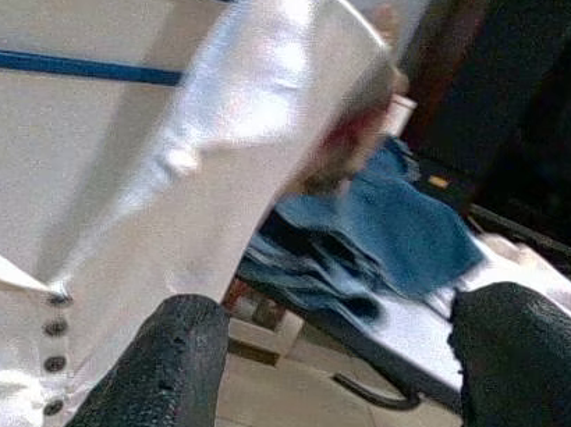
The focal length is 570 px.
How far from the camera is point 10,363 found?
22.3 cm

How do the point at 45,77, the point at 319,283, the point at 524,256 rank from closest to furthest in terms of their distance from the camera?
1. the point at 45,77
2. the point at 319,283
3. the point at 524,256

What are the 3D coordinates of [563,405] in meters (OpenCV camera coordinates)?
(0.033, 0.023, 0.065)

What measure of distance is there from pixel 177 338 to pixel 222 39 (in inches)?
4.83

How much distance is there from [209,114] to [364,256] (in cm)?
33.0

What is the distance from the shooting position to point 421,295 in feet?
1.82

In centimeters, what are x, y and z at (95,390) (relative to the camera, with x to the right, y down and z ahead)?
(-2.5, 2.3, 7.2)

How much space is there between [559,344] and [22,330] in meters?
0.20

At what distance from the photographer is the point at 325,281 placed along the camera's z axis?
17.91 inches

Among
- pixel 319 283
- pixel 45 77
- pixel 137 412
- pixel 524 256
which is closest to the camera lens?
pixel 137 412

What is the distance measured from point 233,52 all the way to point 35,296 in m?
0.11

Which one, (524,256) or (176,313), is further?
(524,256)

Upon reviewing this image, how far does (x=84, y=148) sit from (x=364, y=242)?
36.1cm

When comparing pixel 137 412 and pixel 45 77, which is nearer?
pixel 137 412

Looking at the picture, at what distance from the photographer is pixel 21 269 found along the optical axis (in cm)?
21.3

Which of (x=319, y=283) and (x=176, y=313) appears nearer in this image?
(x=176, y=313)

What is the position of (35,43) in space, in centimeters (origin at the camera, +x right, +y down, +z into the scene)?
(-7.9, -5.4, 18.4)

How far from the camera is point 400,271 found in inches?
21.68

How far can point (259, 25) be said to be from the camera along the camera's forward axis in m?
0.18

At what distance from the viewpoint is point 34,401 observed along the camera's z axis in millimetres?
234

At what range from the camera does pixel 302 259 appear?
47.1 centimetres

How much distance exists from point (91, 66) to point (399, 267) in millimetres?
413

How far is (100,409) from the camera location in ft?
0.22
